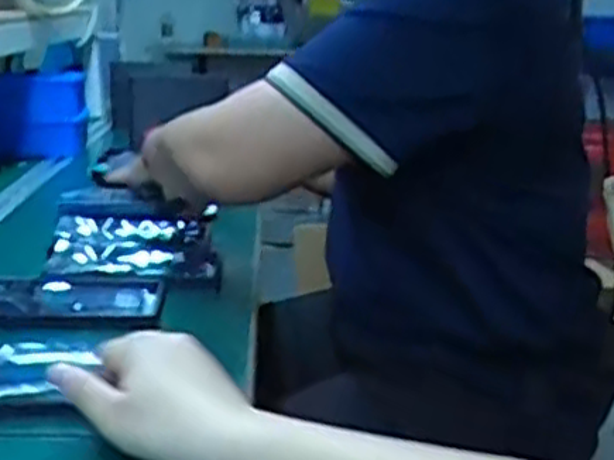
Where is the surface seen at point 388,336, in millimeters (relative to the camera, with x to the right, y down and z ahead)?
(80, 105, 854)

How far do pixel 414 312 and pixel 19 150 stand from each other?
813 millimetres

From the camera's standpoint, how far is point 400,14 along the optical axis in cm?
83.4

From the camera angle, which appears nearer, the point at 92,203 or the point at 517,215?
the point at 517,215

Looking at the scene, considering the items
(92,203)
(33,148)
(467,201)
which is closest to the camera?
(467,201)

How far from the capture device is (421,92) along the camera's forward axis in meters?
0.846

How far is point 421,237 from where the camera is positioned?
32.86 inches

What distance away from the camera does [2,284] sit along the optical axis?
2.459 feet

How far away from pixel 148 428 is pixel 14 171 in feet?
3.379

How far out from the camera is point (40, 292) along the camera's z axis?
2.452ft

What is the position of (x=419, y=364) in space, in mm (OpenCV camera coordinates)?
(103, 123, 791)

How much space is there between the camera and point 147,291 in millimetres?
761

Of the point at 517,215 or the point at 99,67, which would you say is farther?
the point at 99,67

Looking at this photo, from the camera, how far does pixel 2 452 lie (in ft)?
1.683

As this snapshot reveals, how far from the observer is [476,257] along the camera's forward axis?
84.8 cm

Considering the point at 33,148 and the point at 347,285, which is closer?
the point at 347,285

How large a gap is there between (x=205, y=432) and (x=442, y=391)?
1.211ft

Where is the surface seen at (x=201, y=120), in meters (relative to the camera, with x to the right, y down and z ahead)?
(-0.087, -0.090, 0.719)

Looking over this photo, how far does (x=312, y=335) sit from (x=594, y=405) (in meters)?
0.333

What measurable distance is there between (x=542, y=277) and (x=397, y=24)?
295 mm

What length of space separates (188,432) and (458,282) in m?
0.442

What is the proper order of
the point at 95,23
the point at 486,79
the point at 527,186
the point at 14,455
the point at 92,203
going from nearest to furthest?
the point at 14,455 < the point at 486,79 < the point at 527,186 < the point at 92,203 < the point at 95,23

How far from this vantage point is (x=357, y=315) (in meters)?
0.890
